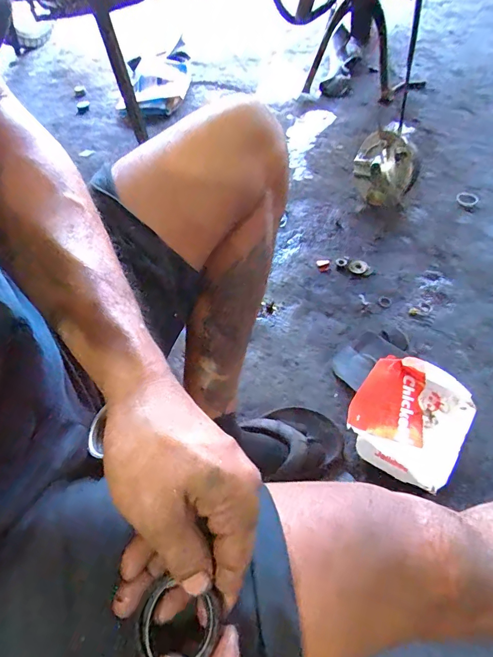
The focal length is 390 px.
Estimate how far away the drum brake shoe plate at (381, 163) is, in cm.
89.6
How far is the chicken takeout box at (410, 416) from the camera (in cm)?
58.5
